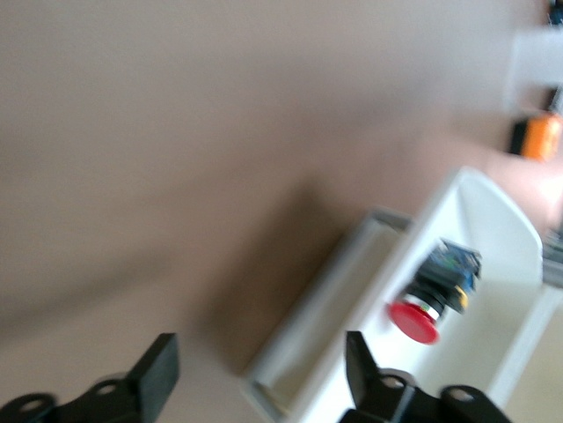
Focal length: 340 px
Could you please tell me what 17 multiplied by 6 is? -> 17 multiplied by 6 is 102.
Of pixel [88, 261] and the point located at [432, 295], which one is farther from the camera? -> The point located at [432, 295].
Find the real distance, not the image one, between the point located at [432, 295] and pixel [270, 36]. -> About 11 in.
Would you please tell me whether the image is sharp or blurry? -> The image is blurry, with soft edges throughout.
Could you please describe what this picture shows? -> A blurry view past two black gripper fingers shows a white bin holding a black component with a round red cap, on a plain beige-brown surface with an orange and black object near the right edge.
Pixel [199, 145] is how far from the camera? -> About 11 in.
